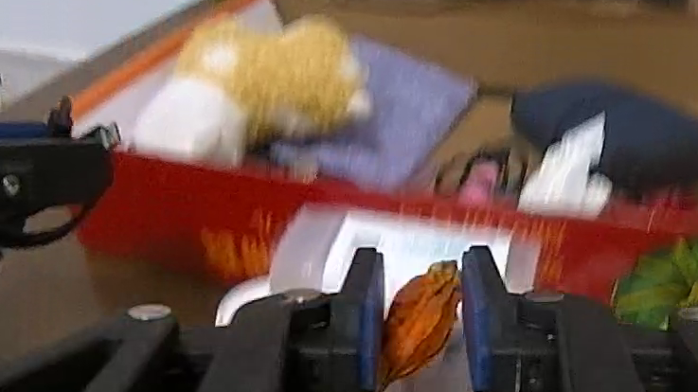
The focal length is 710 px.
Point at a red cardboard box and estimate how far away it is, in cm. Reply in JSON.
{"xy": [181, 215], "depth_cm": 28.9}
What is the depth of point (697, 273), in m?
0.22
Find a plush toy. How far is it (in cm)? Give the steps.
Location: (239, 86)
Edges: (137, 122), (350, 50)
Span in the image = sqrt((350 - 137)**2 + (122 - 50)**2) = 225 px
Real span ~ 11.3 cm
Distance from the camera = focal length * real span / span in the image = 710 * 11.3 / 225 = 35.7 cm
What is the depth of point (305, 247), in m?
0.23
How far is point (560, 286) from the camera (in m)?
0.24
